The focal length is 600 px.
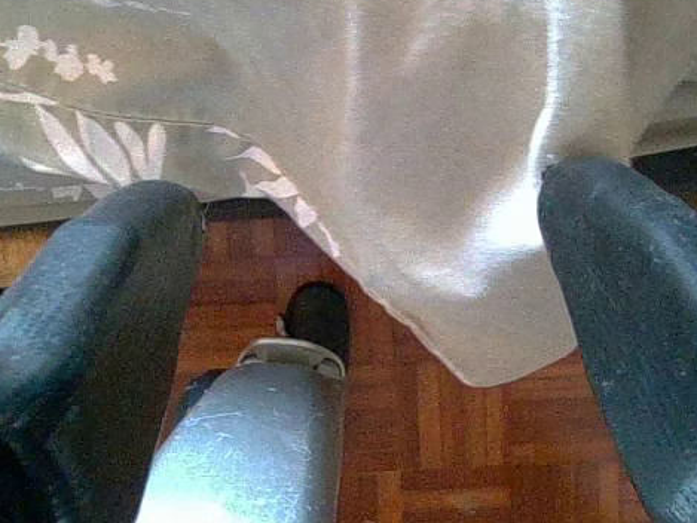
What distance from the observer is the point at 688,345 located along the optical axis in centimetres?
6.0

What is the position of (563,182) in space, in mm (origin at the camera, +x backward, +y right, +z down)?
(-89, 33, -12)

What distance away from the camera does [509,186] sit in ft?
0.360

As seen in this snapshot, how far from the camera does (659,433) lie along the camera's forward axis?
65mm

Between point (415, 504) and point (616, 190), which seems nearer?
point (616, 190)

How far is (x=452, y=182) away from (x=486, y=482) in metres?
0.658

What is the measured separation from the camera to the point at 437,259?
0.126 metres

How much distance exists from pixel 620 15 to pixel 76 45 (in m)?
0.204

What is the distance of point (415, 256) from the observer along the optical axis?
0.129m

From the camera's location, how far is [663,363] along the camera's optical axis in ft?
0.210

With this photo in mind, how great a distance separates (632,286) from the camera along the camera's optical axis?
0.070 m

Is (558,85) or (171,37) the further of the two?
(171,37)

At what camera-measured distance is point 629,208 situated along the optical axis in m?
0.073

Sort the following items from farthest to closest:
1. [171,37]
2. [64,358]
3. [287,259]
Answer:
[287,259] > [171,37] > [64,358]

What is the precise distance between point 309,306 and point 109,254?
573mm

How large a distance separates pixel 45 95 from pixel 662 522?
0.259m

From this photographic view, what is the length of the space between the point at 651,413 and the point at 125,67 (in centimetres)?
22.2

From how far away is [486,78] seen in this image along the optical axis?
10.0cm

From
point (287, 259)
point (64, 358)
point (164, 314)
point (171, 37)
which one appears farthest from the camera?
point (287, 259)

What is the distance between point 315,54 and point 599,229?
0.070 metres

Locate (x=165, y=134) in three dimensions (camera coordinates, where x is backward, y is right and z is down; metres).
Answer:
(-0.257, -0.078, -0.054)

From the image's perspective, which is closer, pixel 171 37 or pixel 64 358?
pixel 64 358

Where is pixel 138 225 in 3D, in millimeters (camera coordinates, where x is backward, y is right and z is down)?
(-75, -26, -5)
